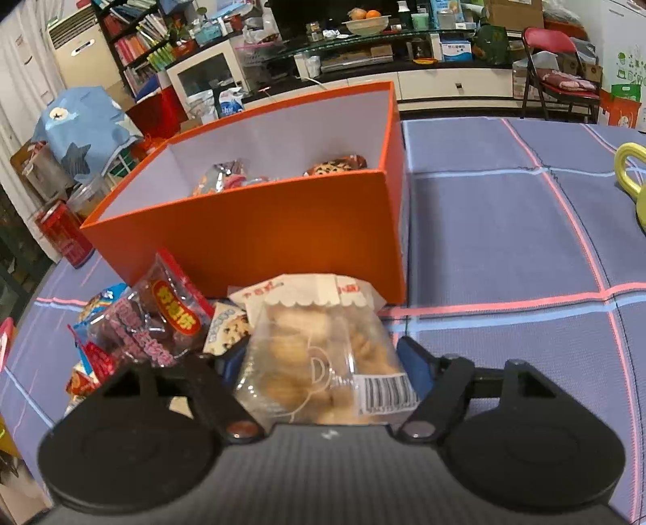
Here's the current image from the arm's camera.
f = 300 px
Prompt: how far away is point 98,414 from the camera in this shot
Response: Approximately 4.8 cm

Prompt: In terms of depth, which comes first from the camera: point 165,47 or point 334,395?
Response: Point 334,395

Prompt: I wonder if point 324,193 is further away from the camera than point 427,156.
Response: No

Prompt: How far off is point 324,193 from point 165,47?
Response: Approximately 221.8 cm

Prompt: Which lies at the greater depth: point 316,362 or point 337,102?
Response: Point 337,102

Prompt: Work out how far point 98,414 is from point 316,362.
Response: Approximately 8.3 cm

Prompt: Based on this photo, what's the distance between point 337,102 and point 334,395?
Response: Approximately 25.5 cm

